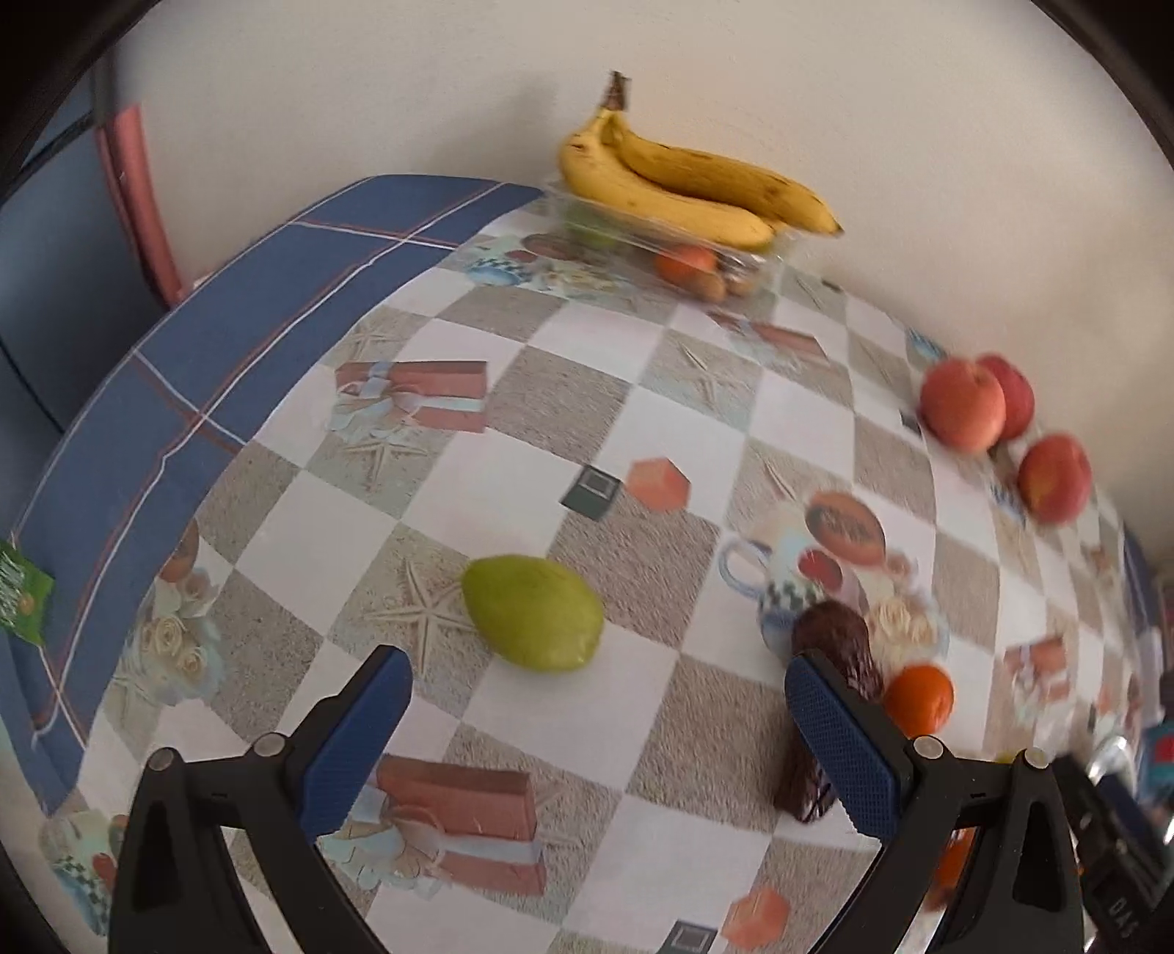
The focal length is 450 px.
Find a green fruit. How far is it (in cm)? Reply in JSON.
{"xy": [533, 613], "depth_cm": 13.6}
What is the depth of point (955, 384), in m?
0.22
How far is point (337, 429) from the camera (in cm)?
19.8
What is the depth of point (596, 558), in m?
0.18
